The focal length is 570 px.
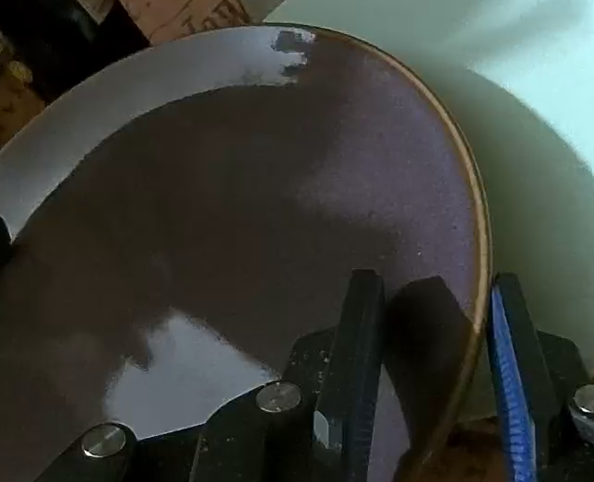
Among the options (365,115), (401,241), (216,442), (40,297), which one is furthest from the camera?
(40,297)

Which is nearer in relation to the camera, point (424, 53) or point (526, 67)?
point (526, 67)

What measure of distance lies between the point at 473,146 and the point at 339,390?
4.20 inches

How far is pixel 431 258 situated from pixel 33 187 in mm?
160

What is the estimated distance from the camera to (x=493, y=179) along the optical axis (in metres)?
0.16

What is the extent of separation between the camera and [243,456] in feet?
0.24

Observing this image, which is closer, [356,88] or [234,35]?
[356,88]

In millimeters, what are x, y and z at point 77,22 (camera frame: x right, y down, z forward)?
(-112, -100, 250)

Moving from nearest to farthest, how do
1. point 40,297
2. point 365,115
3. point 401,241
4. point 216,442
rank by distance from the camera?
point 216,442 → point 401,241 → point 365,115 → point 40,297

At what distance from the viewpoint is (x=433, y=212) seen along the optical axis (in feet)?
0.42

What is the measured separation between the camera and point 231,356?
0.15 metres

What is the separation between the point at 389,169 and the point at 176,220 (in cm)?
7.5

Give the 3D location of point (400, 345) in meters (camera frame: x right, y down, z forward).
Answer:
(0.021, 0.023, 0.120)

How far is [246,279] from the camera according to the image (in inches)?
6.18

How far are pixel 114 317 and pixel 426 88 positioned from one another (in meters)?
0.12

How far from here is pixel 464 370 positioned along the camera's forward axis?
0.349ft

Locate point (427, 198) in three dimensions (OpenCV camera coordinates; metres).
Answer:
(0.031, -0.010, 0.132)

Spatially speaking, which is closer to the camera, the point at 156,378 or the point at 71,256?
the point at 156,378

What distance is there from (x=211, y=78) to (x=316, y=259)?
89 mm

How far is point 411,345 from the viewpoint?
11.8 cm

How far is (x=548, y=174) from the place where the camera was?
14.9 centimetres

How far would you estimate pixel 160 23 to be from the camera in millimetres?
244

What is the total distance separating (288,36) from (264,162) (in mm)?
44
